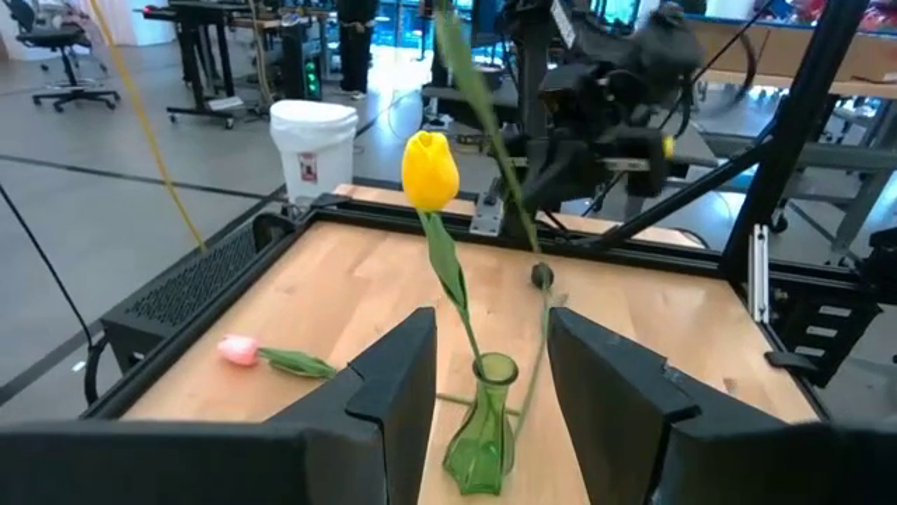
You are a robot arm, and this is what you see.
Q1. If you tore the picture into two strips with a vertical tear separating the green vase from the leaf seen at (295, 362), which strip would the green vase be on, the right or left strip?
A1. Right.

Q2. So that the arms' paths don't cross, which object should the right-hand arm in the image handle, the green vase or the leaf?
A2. The green vase.

